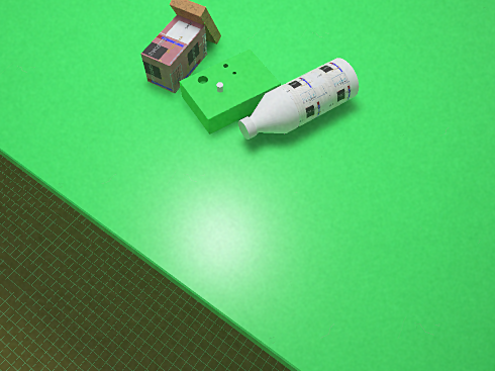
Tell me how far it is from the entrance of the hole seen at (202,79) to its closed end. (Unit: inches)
0.5
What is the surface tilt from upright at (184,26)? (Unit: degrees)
90
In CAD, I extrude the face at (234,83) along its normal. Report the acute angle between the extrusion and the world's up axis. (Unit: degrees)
0
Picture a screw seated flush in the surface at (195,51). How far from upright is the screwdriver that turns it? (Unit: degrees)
90
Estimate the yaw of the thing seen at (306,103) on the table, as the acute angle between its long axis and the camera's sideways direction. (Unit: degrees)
33
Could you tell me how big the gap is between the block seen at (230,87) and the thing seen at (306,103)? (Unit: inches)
0.3
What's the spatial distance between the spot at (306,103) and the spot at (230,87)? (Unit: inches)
4.7
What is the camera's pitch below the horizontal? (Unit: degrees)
61
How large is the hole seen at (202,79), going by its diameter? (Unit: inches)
0.6
